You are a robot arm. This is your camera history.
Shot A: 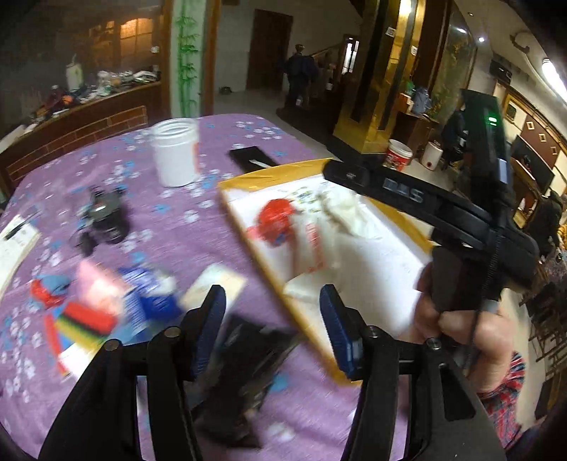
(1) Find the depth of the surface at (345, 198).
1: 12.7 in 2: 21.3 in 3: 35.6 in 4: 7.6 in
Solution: 1: 12.7 in
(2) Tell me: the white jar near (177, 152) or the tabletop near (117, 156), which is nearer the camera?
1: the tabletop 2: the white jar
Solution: 2: the white jar
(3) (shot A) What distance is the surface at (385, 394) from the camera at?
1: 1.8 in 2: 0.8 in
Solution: 1: 1.8 in
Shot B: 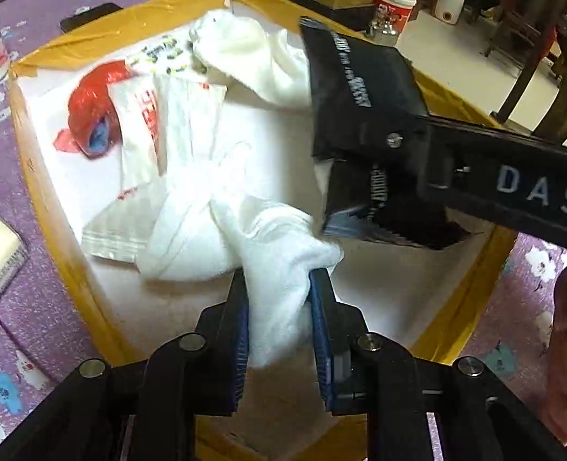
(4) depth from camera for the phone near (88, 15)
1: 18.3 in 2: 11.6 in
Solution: 2: 11.6 in
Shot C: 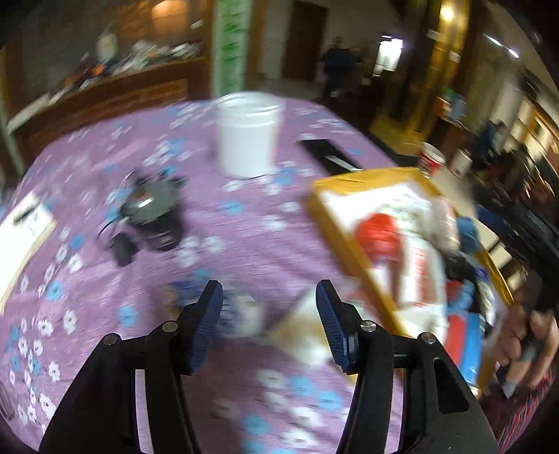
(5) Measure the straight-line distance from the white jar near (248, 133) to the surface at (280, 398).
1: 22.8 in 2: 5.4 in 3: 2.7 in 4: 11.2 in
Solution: 4: 11.2 in
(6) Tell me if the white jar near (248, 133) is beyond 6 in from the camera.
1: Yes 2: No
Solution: 1: Yes
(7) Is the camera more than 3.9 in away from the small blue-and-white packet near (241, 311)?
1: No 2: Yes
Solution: 2: Yes
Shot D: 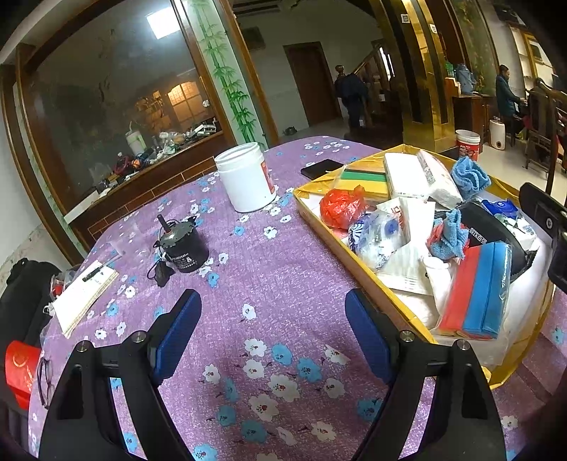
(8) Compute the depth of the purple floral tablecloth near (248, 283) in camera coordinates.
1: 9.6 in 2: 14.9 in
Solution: 1: 9.6 in
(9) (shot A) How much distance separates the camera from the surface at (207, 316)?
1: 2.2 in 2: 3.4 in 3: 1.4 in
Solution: 2: 3.4 in
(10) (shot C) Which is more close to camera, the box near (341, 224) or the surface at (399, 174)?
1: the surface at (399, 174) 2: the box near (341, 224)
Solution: 2: the box near (341, 224)
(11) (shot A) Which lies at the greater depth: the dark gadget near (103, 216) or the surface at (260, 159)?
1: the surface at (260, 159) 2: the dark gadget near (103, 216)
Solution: 1: the surface at (260, 159)
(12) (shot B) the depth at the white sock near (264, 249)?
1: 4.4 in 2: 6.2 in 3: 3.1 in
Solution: 1: 4.4 in
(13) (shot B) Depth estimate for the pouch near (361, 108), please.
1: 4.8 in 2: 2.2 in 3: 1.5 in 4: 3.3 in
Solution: 1: 4.8 in
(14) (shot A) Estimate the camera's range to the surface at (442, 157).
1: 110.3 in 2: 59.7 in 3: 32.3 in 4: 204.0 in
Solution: 1: 110.3 in
